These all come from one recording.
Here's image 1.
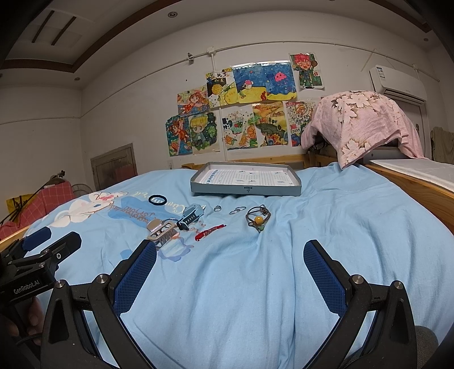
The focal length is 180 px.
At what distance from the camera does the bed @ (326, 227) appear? 265mm.
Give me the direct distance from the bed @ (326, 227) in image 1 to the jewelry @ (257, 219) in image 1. 135mm.
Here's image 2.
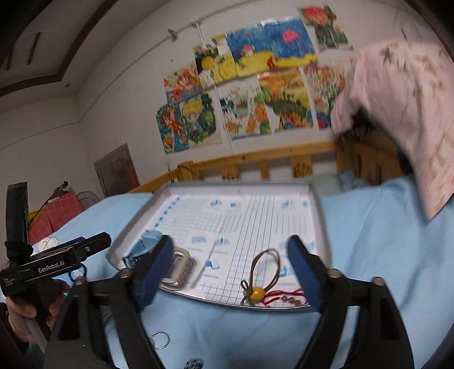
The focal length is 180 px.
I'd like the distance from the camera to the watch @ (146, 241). 246mm.
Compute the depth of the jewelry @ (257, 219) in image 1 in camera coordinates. 337mm.
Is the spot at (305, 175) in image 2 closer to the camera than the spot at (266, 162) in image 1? Yes.
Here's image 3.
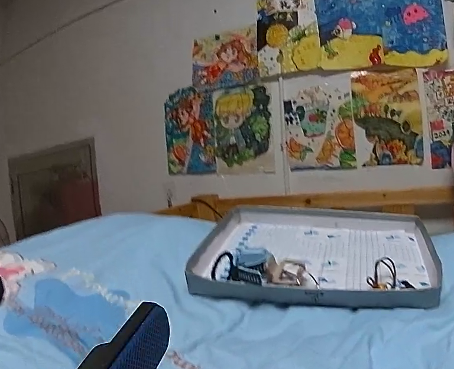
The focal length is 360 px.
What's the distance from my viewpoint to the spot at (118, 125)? 1752mm.
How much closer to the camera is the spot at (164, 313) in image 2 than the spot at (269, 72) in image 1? 1007mm.
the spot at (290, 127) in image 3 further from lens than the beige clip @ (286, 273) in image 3 Yes.
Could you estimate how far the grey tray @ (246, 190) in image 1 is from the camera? 517mm.
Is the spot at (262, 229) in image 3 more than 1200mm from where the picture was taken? No.
